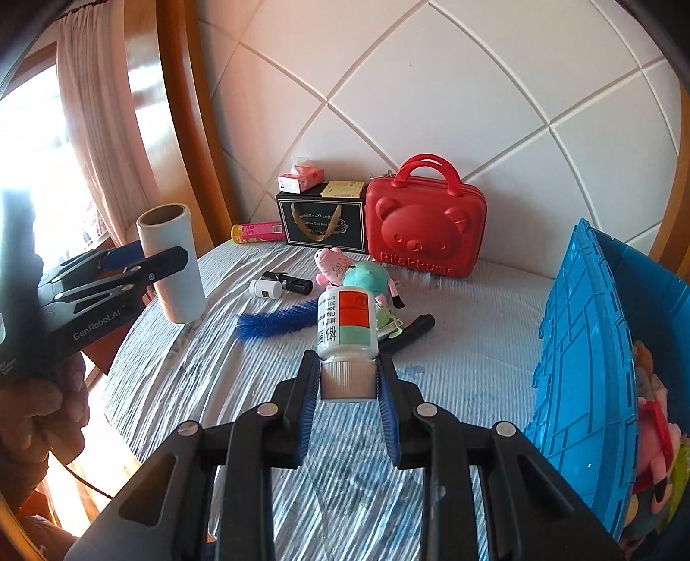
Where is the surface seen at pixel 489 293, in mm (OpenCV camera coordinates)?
(383, 2, 626)

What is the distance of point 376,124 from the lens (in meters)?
0.614

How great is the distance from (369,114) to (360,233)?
34.5 centimetres

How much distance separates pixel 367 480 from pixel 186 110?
1166mm

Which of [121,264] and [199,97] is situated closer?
[121,264]

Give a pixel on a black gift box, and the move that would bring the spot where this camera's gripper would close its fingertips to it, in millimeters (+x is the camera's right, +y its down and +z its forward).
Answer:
(321, 225), offset (-70, -236, 634)

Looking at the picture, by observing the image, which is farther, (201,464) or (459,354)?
(459,354)

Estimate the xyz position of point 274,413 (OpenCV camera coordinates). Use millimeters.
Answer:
(-21, 37, 74)

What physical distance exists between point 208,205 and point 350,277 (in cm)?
74.3

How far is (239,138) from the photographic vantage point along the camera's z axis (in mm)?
806

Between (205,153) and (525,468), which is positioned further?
(205,153)

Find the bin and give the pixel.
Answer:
[595, 345]

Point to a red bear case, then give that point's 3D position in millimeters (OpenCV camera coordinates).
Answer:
[424,227], at (185, -151, 577)

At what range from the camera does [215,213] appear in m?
0.959

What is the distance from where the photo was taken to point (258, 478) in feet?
0.157

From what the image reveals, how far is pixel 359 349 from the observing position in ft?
0.359

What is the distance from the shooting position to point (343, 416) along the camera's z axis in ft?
1.461

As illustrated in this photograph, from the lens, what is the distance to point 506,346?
50.5 cm

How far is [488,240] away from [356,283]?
0.441 metres

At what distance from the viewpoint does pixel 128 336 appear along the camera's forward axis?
0.619m
